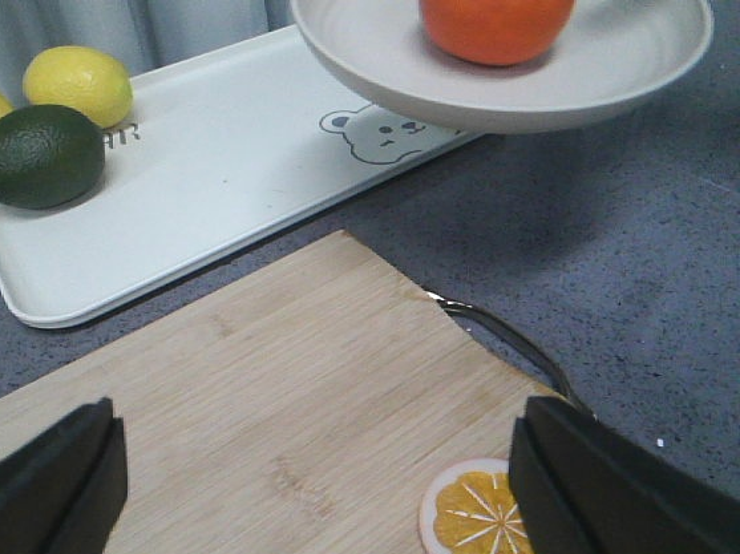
With the tray at column 242, row 138 and the wooden cutting board at column 295, row 405 compared, the object at the greater distance from the fingertips is the tray.
In this photo, the way the plate at column 621, row 49 must go, left or right, to reach the tray at column 242, row 138 is left.
The answer for where the orange at column 488, row 32 is vertically in the image relative to the wooden cutting board at column 295, row 405 is up.
Moving the wooden cutting board at column 295, row 405 over to the orange at column 488, row 32 requires a horizontal shift in the frame to the right.
the on-screen vertical direction for getting the wooden cutting board at column 295, row 405 to the plate at column 621, row 49 is up
